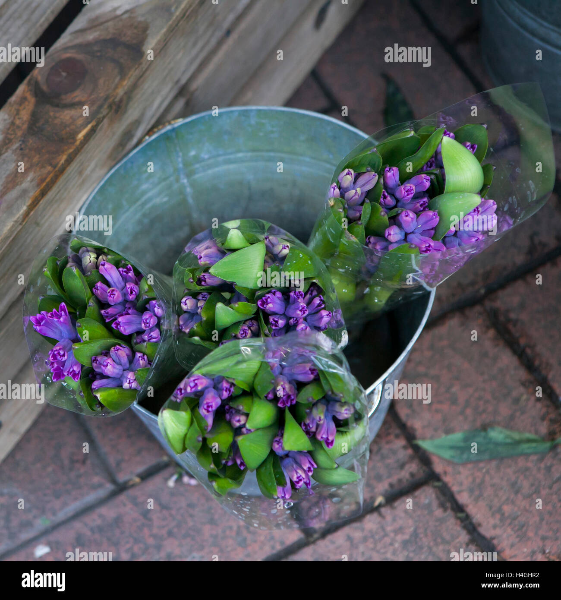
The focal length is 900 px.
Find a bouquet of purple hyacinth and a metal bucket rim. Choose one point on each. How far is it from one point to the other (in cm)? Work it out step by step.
Bouquet of purple hyacinth: pixel (431, 198), depth ≈ 68.6 cm
Metal bucket rim: pixel (265, 108), depth ≈ 79.1 cm
Offset in the image plane ≈ 15.7 cm
Depth offset = 79.1 - 68.6 = 10.5 cm
Total distance = sqrt(offset in the image plane^2 + depth offset^2) = sqrt(15.7^2 + 10.5^2) = 18.9 cm
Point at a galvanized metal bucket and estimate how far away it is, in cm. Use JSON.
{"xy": [248, 188], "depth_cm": 86.7}
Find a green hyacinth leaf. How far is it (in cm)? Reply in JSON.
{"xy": [460, 168], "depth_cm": 66.1}
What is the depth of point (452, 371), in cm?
99.4
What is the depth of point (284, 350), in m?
0.650
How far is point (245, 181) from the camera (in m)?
0.860
